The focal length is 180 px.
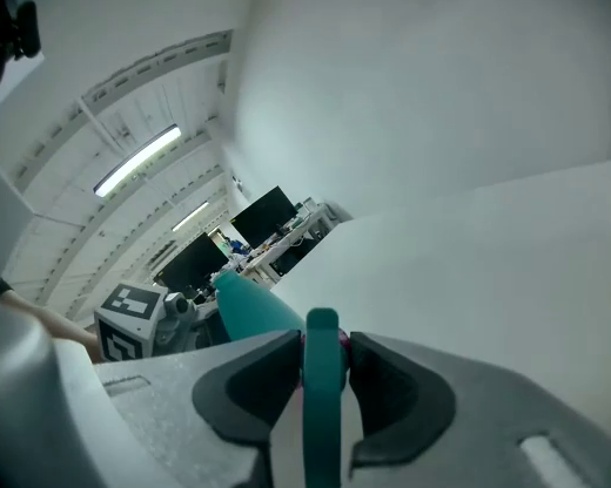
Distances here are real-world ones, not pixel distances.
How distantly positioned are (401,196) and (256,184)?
6.800ft

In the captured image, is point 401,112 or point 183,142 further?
point 183,142

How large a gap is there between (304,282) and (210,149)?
11.725 feet

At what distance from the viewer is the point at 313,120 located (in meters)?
1.194

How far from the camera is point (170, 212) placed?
356.5 centimetres

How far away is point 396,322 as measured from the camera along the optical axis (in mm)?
171

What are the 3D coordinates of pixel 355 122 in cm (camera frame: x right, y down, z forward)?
(30.2, -77.8, 97.1)

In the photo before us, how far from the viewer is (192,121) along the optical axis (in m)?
2.030

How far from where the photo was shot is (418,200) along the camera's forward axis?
1.010 meters

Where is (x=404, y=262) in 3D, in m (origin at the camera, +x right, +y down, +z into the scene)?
(0.150, 0.028, 0.245)

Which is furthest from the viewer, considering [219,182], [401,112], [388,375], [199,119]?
[219,182]

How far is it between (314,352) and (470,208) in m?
0.323

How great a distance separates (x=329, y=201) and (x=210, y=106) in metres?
2.204

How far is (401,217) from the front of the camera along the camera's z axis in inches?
14.88

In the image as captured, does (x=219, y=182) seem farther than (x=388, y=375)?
Yes

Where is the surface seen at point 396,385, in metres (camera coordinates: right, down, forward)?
(0.041, 0.067, 0.064)

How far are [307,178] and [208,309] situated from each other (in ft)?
5.647

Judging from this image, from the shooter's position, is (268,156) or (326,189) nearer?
(326,189)

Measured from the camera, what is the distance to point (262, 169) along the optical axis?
232.0 cm

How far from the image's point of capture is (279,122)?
146.7 centimetres

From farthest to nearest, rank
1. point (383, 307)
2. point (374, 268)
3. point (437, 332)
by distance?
point (374, 268) → point (383, 307) → point (437, 332)

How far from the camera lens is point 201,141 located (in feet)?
7.864

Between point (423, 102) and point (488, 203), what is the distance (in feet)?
2.621
